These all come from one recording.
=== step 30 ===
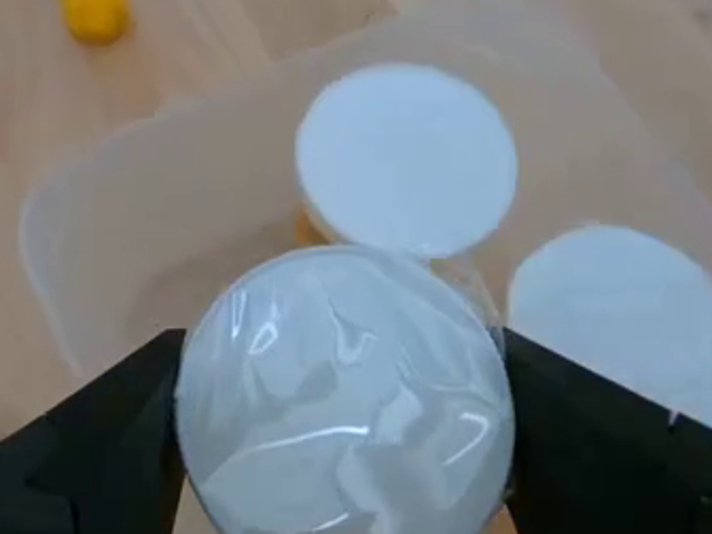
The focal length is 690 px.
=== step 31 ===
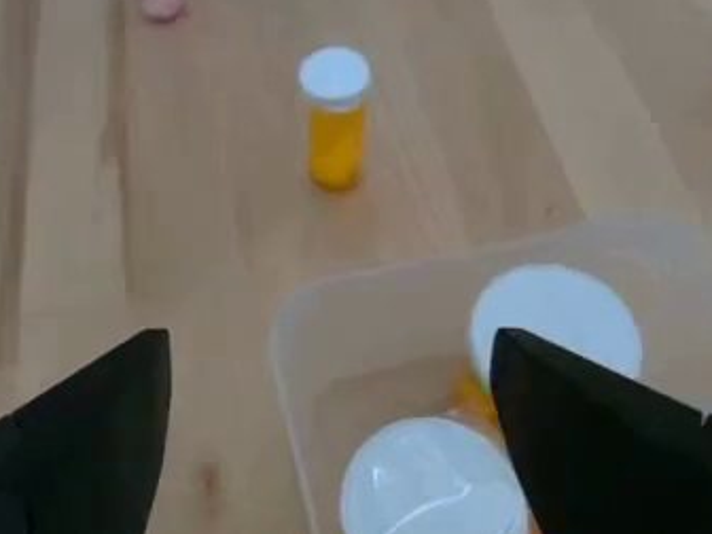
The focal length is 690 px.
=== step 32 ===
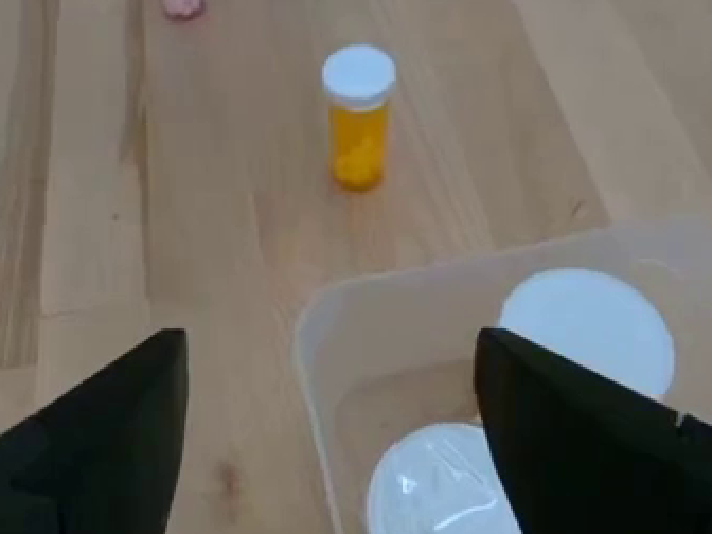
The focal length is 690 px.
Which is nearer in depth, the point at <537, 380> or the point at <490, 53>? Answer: the point at <537, 380>
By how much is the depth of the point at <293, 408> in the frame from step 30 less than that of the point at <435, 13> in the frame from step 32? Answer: 25.4 centimetres
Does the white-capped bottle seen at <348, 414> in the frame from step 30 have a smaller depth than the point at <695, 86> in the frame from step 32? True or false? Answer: true
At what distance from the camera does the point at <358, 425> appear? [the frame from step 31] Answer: ~24.7 centimetres
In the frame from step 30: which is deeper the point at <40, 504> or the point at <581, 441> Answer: the point at <581, 441>
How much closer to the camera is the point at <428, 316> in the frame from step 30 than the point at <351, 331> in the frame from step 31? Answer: 16.6 centimetres
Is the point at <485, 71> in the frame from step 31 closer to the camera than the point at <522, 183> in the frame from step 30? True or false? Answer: false
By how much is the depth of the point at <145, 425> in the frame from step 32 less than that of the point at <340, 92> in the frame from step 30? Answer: 6.3 centimetres
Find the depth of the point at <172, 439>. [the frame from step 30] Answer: ~8.8 centimetres
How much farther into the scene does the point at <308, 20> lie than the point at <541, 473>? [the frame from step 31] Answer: ~25.0 centimetres
